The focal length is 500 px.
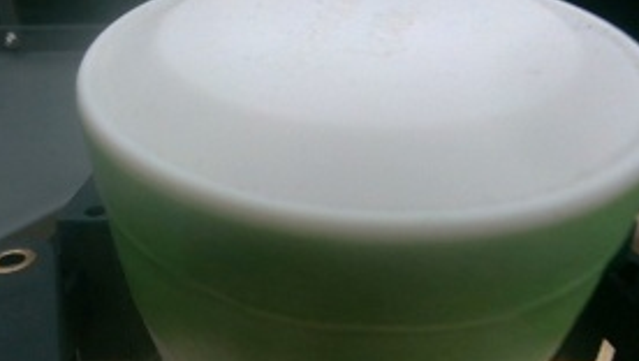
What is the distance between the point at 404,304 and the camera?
0.165 ft

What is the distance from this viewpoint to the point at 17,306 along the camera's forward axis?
0.061 metres

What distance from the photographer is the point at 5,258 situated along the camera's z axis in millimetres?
72

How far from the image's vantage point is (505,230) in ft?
0.155

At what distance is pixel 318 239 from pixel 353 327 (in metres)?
0.012

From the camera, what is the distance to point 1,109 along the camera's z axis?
264mm

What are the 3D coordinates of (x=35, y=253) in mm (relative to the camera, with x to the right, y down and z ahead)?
(-42, 11, 72)

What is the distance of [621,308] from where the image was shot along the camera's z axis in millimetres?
76

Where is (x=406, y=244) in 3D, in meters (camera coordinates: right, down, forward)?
(0.008, 0.006, 0.046)

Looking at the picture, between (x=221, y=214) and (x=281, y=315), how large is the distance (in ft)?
0.044

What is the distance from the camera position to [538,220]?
4.8 cm

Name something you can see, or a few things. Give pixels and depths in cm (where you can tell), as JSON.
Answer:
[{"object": "smooth white matt lid", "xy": [366, 82]}, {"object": "jar", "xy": [366, 267], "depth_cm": 4.7}]

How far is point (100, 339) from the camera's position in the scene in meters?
0.081
